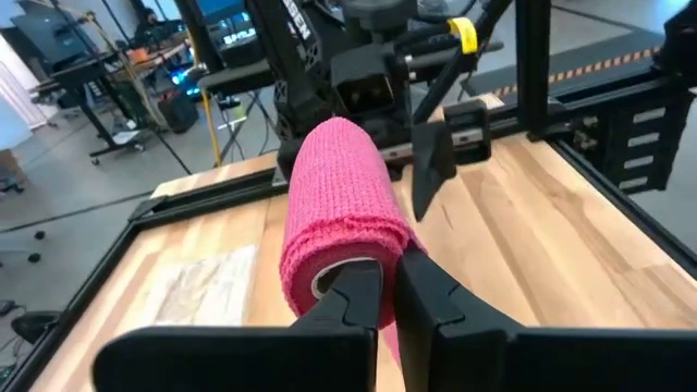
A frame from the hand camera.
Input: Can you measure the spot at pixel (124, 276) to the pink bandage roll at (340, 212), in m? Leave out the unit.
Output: 0.59
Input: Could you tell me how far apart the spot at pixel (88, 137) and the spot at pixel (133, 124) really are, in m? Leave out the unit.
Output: 1.39
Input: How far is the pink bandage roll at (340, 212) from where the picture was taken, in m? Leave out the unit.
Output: 0.09
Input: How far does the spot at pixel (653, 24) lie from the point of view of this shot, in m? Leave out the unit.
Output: 2.71
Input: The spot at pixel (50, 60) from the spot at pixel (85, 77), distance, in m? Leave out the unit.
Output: 0.29
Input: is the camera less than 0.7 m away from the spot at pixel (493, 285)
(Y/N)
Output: Y
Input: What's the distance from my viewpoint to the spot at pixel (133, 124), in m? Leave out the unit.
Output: 3.90
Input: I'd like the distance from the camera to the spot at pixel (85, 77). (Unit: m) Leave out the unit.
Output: 3.41
